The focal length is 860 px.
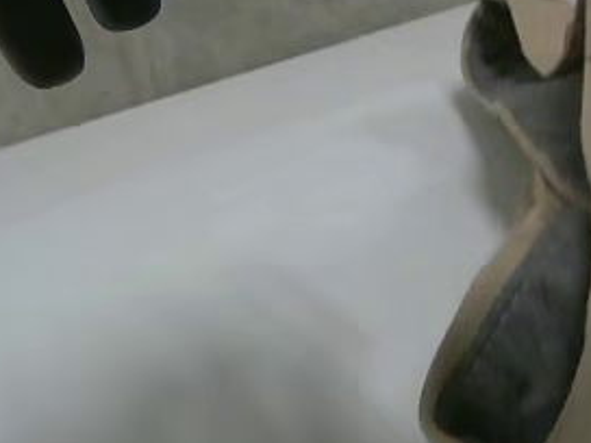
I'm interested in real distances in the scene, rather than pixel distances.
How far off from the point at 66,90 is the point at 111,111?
32 millimetres

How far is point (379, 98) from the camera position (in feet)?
1.598

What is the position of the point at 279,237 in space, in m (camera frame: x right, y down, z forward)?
(-0.007, 0.007, 0.375)

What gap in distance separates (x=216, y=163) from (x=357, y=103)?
0.096 meters

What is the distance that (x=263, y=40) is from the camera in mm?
610

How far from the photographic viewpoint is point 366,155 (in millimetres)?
427

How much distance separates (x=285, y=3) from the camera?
0.610m

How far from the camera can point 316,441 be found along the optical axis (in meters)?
0.275

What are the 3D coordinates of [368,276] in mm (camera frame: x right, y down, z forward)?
(30, 22, 341)

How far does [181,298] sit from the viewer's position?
348 mm

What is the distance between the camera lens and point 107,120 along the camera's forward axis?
562mm

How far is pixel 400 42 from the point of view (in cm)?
59.4

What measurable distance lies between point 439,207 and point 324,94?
15.5 centimetres

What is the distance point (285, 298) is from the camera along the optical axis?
1.107ft

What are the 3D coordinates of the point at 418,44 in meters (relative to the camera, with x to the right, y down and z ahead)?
(0.084, -0.121, 0.580)
